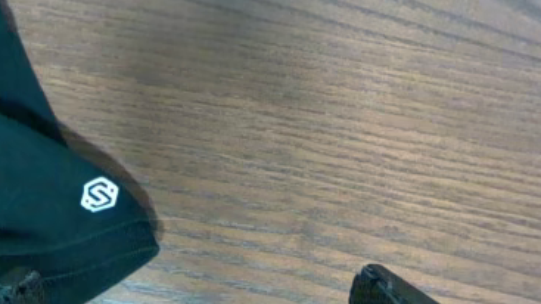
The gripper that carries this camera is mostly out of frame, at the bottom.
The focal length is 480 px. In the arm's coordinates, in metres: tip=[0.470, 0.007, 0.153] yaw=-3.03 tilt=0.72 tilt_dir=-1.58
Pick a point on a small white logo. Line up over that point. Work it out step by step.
Small white logo: at (99, 197)
Where the gripper would land: (165, 266)
Offset right in the picture ≈ -0.034 m
Offset up in the picture ≈ 0.034 m
Picture right, in the arm's axes = (cos(yaw), sin(yaw)) = (cos(-3.03), sin(-3.03)) = (-0.994, -0.111)
Picture up, in the arm's axes = (-sin(yaw), cos(yaw)) = (0.111, -0.994)
Move = offset right · picture right + offset up · picture up = -0.034 · (-0.994, -0.111) + 0.034 · (0.111, -0.994) = (0.038, -0.030) m
Goal = tip + move = (0.470, 0.007) + (0.038, -0.030) = (0.508, -0.023) m
Distance to move = √(0.038² + (-0.030)²) = 0.048 m
Lined up before the move (within 0.02 m)? 0.048 ≥ 0.02, so no
